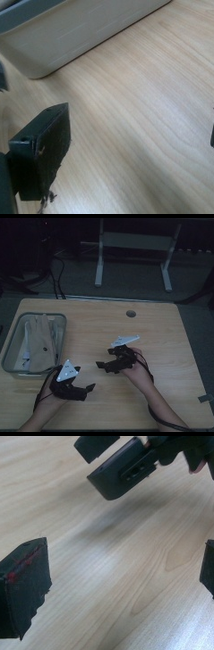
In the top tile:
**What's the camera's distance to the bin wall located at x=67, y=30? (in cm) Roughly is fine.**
Approximately 22 cm.

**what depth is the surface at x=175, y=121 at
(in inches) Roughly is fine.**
The surface at x=175, y=121 sits about 7 in away.

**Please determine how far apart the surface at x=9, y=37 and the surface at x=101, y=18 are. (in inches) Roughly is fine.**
Approximately 4 in.

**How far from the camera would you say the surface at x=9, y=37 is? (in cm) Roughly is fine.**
It's about 19 cm away.

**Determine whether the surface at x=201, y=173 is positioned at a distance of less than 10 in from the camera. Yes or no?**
yes

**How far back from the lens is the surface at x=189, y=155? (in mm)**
155 mm from the camera.

